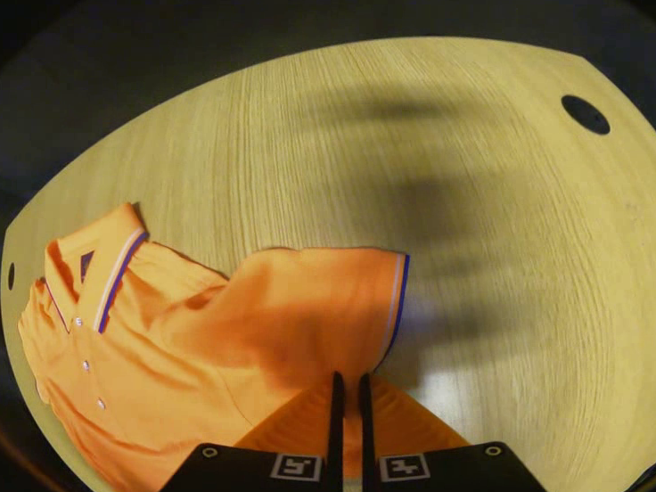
Measure how far the orange polo shirt at (148, 361) and the striped collar at (110, 262) are from each other.
94 millimeters
Estimate depth: the spot at (199, 362).
145 millimeters
Tell me how far into the scene the striped collar at (110, 262) sits, measured from the camera.
180 millimeters
If I drew a straight line from the spot at (565, 135) to the wooden table at (532, 289), how long would it be?
143 millimeters
